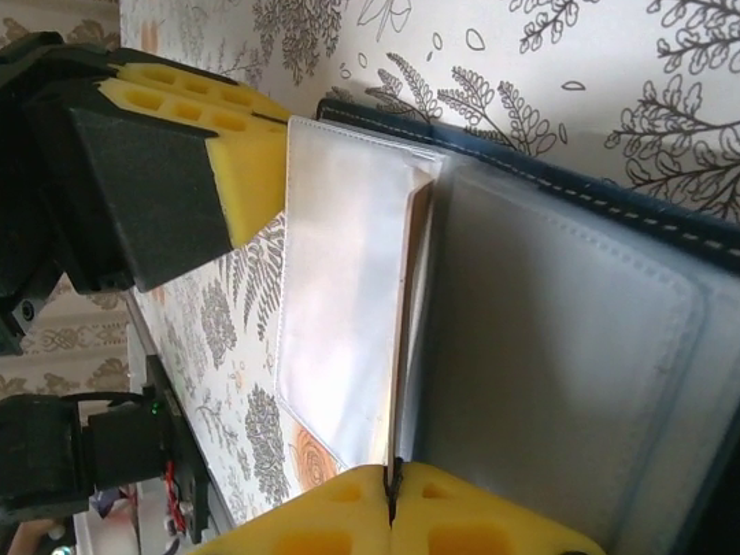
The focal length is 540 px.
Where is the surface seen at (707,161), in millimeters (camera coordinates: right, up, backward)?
(48, 17, -74)

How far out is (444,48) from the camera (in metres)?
0.122

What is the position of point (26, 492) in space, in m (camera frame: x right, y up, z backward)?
(-0.238, -0.149, -0.370)

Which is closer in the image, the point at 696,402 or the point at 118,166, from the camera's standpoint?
the point at 696,402

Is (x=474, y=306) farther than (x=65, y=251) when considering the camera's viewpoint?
No

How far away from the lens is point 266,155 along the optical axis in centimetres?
15.5

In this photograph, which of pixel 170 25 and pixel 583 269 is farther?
pixel 170 25

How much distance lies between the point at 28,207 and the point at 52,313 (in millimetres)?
615

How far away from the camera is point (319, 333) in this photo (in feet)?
0.545

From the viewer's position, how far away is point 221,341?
1.028 ft

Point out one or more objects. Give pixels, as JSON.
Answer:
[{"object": "thin orange-tan credit card", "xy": [410, 291]}]

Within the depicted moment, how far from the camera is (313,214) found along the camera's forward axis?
0.525 ft

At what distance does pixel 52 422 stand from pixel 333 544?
1.349 ft

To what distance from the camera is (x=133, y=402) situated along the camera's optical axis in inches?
18.84

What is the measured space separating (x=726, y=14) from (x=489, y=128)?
0.154 ft

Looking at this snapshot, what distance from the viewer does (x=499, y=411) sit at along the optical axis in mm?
106

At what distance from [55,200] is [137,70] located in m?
0.047

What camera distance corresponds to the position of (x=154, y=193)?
0.493 ft
